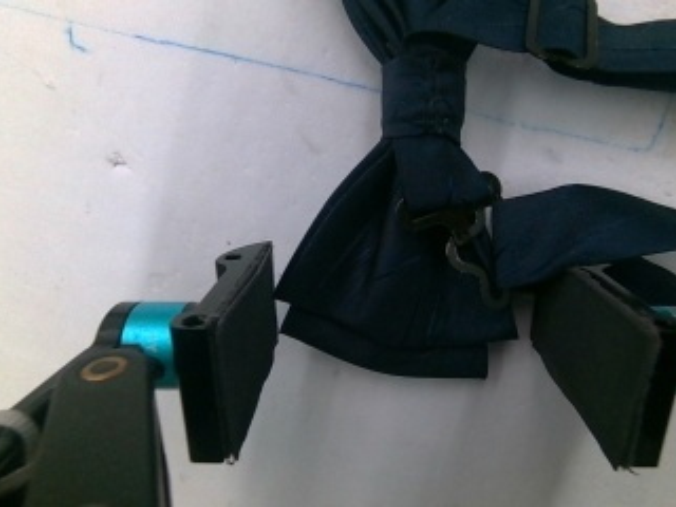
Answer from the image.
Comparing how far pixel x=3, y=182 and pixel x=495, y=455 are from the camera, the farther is pixel x=3, y=182.
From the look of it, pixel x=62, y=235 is 133 mm from the camera.
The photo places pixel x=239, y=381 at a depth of 77 mm.
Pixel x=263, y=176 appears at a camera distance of 118 mm.
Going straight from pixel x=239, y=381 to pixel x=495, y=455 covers 72 mm.
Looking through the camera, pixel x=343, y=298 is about 106 mm away.
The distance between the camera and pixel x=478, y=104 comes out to 104 mm.
